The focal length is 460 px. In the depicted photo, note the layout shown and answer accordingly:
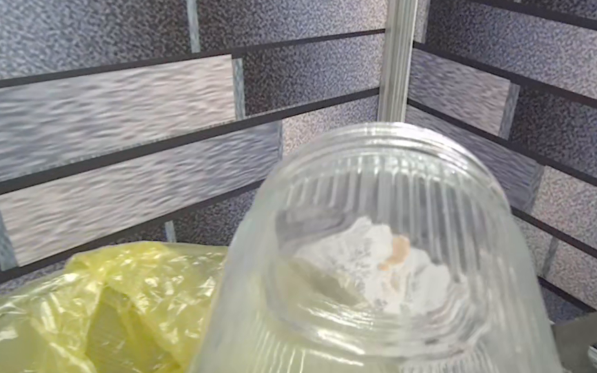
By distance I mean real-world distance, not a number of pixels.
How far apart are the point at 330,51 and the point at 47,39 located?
36.6 cm

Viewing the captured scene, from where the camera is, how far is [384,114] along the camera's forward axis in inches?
32.05

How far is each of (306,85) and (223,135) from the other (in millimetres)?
146

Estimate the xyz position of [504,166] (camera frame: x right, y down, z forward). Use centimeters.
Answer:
(31.5, -2.8, 67.0)

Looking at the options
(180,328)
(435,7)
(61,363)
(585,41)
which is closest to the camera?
(61,363)

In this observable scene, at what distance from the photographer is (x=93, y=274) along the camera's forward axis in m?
0.276

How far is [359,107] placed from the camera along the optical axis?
31.08 inches

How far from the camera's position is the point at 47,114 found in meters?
0.505

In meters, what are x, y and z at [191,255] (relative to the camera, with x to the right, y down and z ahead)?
(-0.062, 0.040, 0.292)

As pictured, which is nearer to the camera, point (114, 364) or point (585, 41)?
point (114, 364)

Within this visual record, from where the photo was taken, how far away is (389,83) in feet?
2.578

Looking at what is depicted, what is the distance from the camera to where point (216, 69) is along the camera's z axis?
0.601 metres

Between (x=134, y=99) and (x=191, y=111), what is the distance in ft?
0.231

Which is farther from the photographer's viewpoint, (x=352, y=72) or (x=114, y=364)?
(x=352, y=72)

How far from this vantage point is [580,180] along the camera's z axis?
581 mm

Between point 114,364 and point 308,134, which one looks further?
point 308,134

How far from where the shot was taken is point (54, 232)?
55.3 centimetres

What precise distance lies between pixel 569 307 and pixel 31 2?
0.743 meters

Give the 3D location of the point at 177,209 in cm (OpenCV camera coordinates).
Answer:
(-15.4, 3.0, 64.2)

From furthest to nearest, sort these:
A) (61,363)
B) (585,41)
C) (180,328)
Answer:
(585,41) > (180,328) > (61,363)

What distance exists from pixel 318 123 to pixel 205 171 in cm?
19.7

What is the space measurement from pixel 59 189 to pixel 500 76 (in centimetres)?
57.1

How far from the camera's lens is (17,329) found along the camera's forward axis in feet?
0.830
